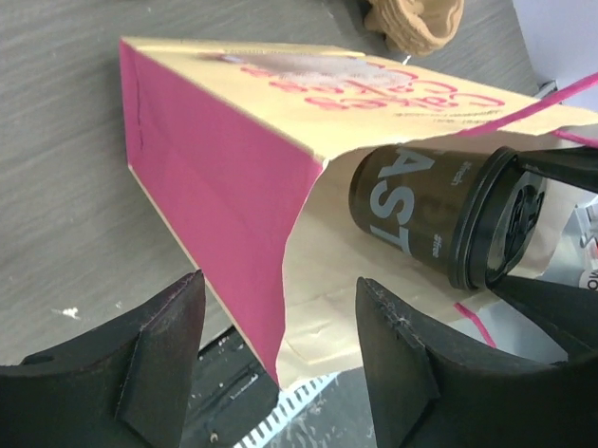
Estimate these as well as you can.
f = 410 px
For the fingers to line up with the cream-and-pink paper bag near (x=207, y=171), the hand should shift 4 centimeters left.
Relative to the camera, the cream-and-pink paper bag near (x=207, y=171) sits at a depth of 20 centimeters.
